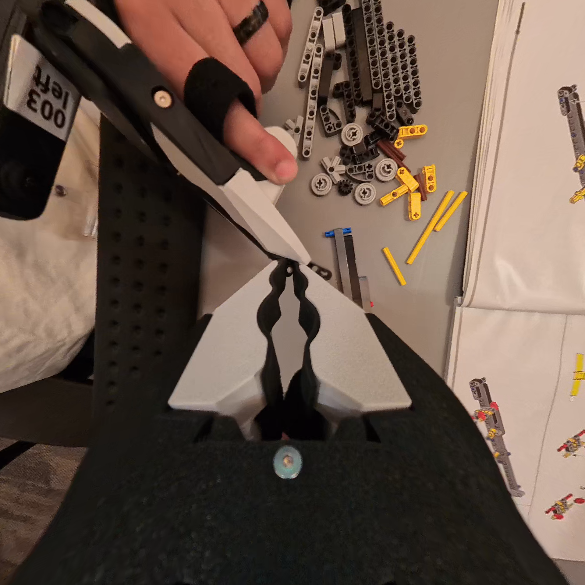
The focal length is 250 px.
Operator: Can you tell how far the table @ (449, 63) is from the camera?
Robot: Around 204 millimetres
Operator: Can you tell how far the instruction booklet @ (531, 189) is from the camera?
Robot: Around 207 millimetres
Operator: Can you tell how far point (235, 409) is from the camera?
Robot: Around 65 millimetres
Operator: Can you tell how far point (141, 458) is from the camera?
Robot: Around 54 millimetres
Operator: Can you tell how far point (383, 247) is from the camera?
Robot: Around 230 millimetres
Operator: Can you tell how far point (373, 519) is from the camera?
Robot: Around 42 millimetres
